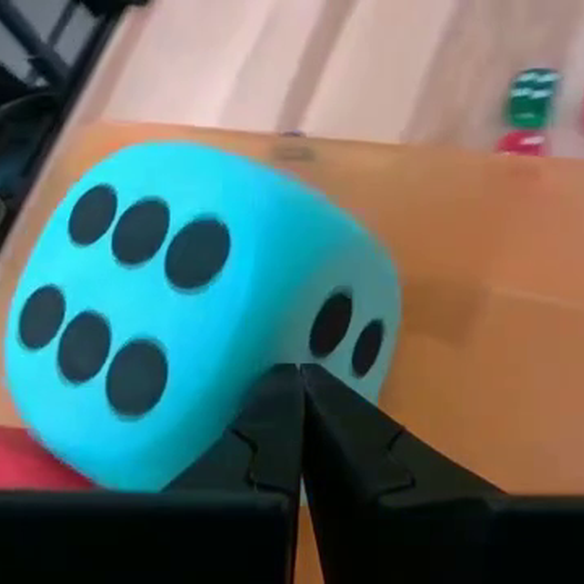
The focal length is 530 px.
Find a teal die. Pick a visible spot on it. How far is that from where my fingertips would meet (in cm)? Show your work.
Where the fingertips would meet: at (300, 383), depth ≈ 10.9 cm
Teal die: at (167, 309), depth ≈ 10.8 cm
Ahead = object depth - fingertip depth = 10.8 - 10.9 = -0.1 cm
Right of the fingertips ≈ -2.7 cm
Down from the fingertips ≈ -1.5 cm
Straight-line distance = sqrt(ahead^2 + right^2 + down^2) = sqrt((-0.1)^2 + (-2.7)^2 + (-1.5)^2) = 3.1 cm
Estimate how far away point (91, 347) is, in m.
0.12
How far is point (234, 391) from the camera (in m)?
0.10
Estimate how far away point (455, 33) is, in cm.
20.4
